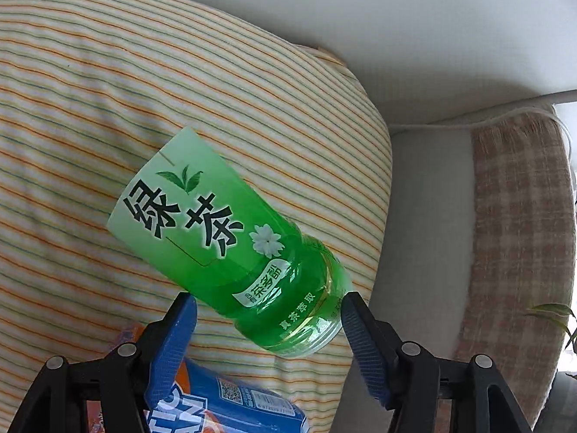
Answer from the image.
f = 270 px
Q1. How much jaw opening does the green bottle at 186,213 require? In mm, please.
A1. Around 49 millimeters across.

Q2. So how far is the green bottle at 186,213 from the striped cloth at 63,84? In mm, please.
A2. Approximately 124 millimeters.

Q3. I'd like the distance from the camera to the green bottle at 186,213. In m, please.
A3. The green bottle at 186,213 sits about 0.099 meters away.

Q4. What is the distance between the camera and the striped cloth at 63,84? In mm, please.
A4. Roughly 108 millimeters from the viewpoint.

